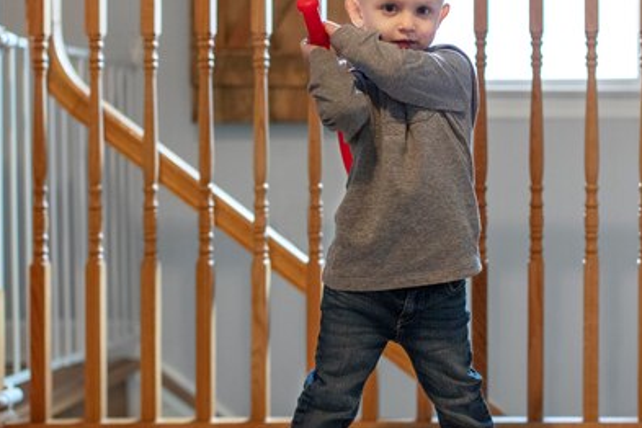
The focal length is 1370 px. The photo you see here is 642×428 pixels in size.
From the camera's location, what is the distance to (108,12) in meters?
4.81

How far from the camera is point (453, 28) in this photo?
4.70 meters

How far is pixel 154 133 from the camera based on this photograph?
2.77 metres

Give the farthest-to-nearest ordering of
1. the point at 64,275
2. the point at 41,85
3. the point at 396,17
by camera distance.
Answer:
the point at 64,275 → the point at 41,85 → the point at 396,17

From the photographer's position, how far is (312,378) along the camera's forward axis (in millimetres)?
2120

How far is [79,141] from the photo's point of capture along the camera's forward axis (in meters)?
4.50

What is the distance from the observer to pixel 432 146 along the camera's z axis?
2061mm

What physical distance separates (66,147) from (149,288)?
1.58m

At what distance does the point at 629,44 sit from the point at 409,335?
282 centimetres

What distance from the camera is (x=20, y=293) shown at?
474 centimetres

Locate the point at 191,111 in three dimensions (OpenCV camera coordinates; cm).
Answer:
(-45, -36, 478)

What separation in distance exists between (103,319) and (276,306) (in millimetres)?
2000

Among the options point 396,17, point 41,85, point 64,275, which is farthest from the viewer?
point 64,275

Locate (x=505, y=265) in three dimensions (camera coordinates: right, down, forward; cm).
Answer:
(64, 18, 471)

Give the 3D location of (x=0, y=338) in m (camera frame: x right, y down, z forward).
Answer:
(-0.65, 0.26, 2.84)

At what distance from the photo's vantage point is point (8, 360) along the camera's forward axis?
4.47 meters

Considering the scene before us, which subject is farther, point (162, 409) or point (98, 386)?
point (162, 409)

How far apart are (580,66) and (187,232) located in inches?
58.9

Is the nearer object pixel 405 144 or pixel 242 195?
pixel 405 144

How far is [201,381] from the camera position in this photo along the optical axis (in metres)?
2.79

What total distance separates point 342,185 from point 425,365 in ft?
8.60

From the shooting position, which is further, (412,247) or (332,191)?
(332,191)

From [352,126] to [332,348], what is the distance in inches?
13.5
